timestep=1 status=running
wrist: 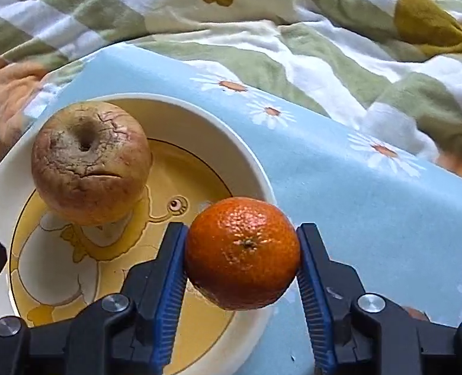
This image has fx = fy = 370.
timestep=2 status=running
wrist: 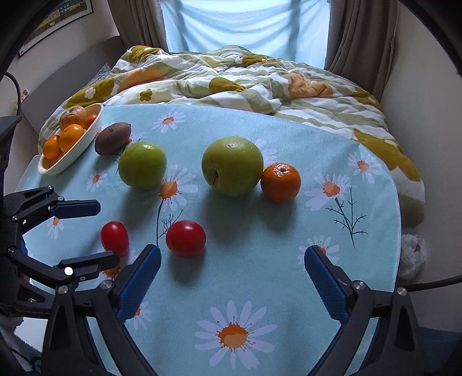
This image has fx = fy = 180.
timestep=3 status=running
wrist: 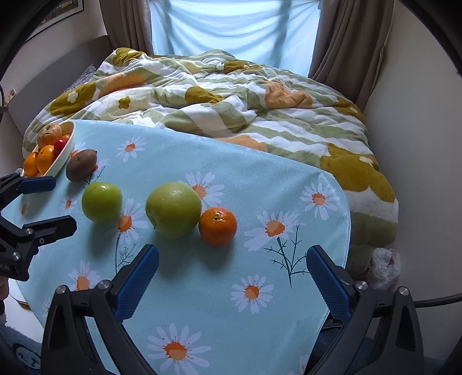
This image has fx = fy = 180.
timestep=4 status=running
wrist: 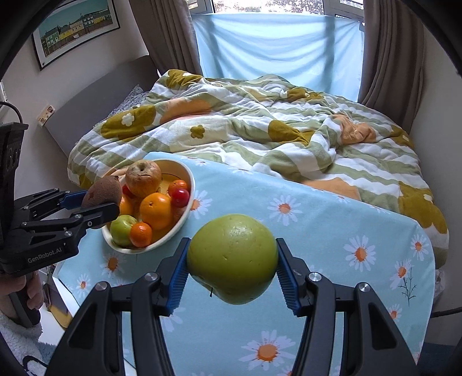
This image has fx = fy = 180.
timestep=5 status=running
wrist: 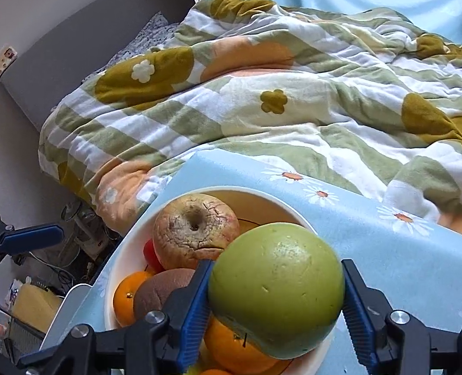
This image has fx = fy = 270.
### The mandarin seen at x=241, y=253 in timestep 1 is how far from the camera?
0.097 meters

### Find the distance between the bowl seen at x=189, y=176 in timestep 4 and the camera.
0.292 meters

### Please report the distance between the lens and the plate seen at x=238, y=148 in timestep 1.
0.198 meters

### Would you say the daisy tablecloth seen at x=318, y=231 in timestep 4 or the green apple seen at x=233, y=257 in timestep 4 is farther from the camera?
The daisy tablecloth

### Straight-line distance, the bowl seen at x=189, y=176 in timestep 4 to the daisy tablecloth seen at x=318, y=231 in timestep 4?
0.223 meters

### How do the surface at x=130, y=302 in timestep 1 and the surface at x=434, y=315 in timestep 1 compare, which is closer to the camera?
The surface at x=130, y=302 in timestep 1

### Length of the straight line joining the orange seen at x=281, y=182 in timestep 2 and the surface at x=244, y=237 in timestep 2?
0.056 meters

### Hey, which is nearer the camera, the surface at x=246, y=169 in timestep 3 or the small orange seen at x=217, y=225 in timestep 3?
The small orange seen at x=217, y=225 in timestep 3

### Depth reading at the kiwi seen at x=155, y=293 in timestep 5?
0.152 meters

